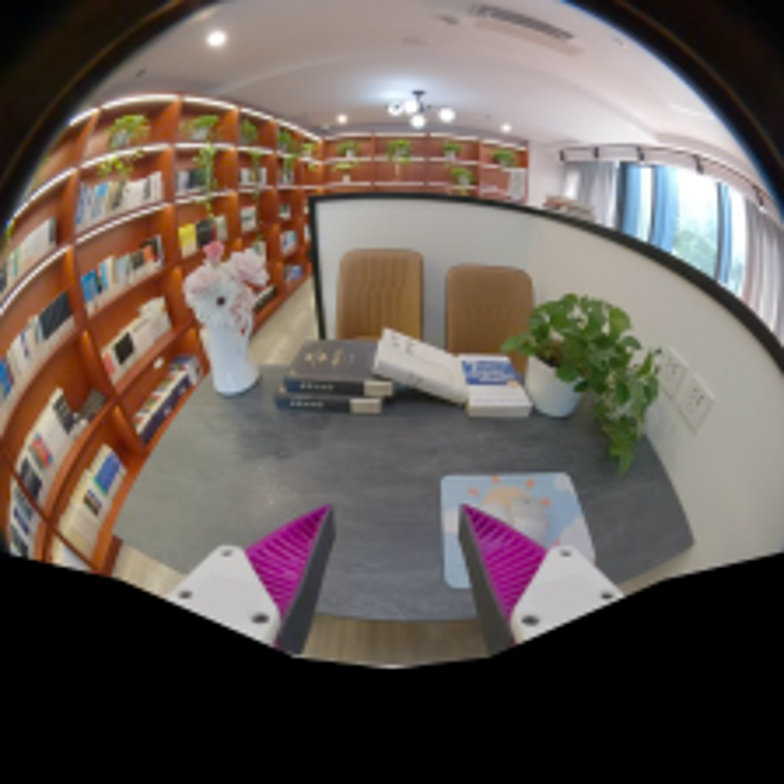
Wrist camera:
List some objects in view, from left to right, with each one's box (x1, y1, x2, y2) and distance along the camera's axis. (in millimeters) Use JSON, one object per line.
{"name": "white flower vase", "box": [200, 326, 259, 396], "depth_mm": 671}
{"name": "book", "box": [273, 385, 385, 413], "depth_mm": 643}
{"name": "book", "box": [284, 340, 396, 399], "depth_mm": 668}
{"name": "brown chair", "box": [336, 248, 424, 340], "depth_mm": 1419}
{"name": "green potted plant", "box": [336, 140, 360, 158], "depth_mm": 3455}
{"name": "book", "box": [374, 329, 469, 402], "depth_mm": 641}
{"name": "green potted plant", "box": [385, 140, 413, 175], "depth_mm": 3435}
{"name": "light blue mouse pad", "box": [441, 472, 595, 588], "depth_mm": 452}
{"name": "brown chair", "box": [444, 266, 536, 371], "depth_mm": 1183}
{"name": "green potted plant", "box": [444, 140, 462, 161], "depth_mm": 3364}
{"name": "book", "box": [458, 354, 532, 416], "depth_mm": 665}
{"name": "green potted plant", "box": [490, 150, 518, 168], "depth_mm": 3313}
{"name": "green potted plant", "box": [500, 294, 662, 476], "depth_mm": 439}
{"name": "white flower vase", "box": [525, 357, 584, 416], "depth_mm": 605}

